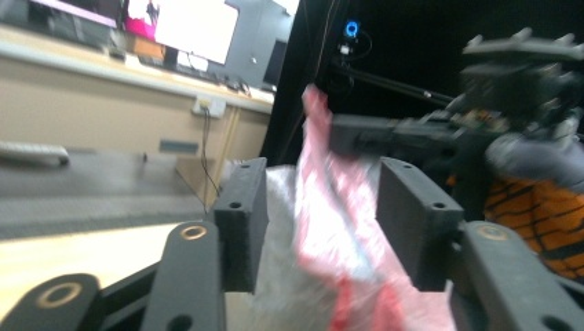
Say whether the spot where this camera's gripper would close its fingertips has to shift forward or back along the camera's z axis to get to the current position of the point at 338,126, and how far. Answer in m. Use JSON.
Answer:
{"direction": "forward", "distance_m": 0.087}

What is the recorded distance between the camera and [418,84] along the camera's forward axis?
126.4 cm

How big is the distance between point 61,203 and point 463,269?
1845 mm

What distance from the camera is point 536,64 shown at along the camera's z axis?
18.2 cm

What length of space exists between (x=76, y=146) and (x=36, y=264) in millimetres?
1152

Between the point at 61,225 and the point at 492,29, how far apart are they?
194.2cm

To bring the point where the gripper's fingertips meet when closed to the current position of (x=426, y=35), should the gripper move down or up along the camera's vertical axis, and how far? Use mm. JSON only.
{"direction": "up", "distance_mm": 559}

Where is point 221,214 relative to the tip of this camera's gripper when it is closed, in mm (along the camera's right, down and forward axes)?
(-27, 4, -41)

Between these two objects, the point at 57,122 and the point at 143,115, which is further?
the point at 143,115

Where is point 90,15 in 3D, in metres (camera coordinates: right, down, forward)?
(-1.003, -0.741, 1.467)

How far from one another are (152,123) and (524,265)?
63.87 inches

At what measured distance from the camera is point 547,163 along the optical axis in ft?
0.581

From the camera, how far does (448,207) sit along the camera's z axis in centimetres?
7.3

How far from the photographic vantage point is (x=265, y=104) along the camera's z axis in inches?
70.95

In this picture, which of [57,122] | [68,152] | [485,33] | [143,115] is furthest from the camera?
[68,152]

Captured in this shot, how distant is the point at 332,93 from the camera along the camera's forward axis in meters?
1.594

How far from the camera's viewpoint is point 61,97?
1224 millimetres

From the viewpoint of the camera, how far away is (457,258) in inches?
2.76

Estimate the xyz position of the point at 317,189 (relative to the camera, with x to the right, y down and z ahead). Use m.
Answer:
(0.015, 0.015, 0.188)

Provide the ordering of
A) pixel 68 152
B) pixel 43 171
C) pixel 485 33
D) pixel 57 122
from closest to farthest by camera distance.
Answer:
pixel 485 33
pixel 57 122
pixel 43 171
pixel 68 152

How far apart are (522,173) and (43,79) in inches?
60.13

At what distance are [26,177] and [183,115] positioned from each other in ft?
2.955

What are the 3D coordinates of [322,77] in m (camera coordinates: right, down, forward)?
(0.157, -0.456, 1.555)

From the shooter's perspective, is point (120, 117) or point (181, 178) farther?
point (181, 178)

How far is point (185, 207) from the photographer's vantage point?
182.5 cm

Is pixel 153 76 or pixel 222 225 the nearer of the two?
pixel 222 225

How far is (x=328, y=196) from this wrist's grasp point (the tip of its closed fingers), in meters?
0.076
